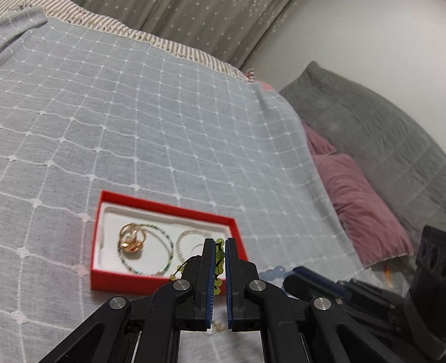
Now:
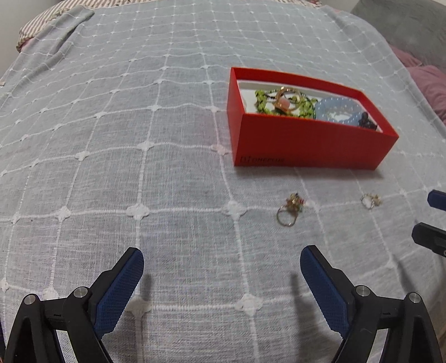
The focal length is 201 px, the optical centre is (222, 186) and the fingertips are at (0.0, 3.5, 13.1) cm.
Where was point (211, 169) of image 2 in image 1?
[71, 291]
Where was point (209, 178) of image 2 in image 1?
[68, 302]
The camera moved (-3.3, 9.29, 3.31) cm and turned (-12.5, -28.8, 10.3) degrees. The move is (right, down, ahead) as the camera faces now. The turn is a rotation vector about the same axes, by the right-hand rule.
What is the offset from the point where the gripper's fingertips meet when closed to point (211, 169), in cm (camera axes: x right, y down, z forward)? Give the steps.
Match in image 1: (71, 291)
Lens distortion: too large to triangulate
Estimated depth: about 16.0 cm
Right of the camera = (x - centre x) * depth / focal length = (211 - 222) * 16.0 / 201 = -0.9 cm
Down from the camera = (y - centre y) * depth / focal length = (169 - 186) * 16.0 / 201 = -1.4 cm
From the fingertips = (right, down, depth) - fingertips = (-0.9, -1.4, 16.0) - (0.0, 3.5, 13.1) = (-0.9, -4.9, 2.9) cm
Is that point where the fingertips would close? no
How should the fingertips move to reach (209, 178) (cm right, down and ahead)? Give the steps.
Match in image 1: (68, 302)
Lens distortion: too large to triangulate
Estimated depth: about 15.5 cm
Right of the camera = (x - centre x) * depth / focal length = (209 - 222) * 15.5 / 201 = -1.0 cm
Down from the camera = (y - centre y) * depth / focal length = (178 - 186) * 15.5 / 201 = -0.6 cm
From the fingertips = (right, down, depth) - fingertips = (-1.0, -0.6, 15.5) - (0.0, 3.5, 13.1) = (-1.0, -4.1, 2.4) cm
Is that point where the fingertips would close? no
